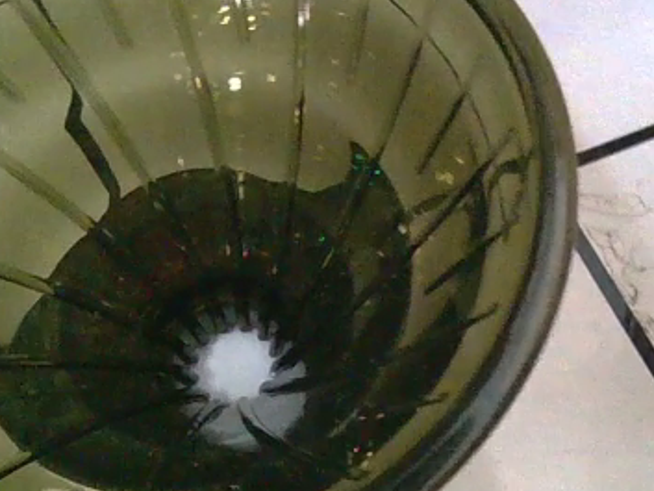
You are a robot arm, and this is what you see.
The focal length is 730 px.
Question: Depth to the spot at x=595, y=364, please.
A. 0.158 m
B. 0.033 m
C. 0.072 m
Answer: A

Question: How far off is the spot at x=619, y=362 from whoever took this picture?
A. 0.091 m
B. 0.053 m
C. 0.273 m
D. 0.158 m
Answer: D

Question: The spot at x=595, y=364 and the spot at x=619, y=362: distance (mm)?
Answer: 5 mm

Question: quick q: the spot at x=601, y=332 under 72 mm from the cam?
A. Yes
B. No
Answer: B

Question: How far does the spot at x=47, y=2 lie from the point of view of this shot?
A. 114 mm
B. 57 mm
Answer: A

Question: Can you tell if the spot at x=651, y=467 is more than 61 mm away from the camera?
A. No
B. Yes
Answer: B

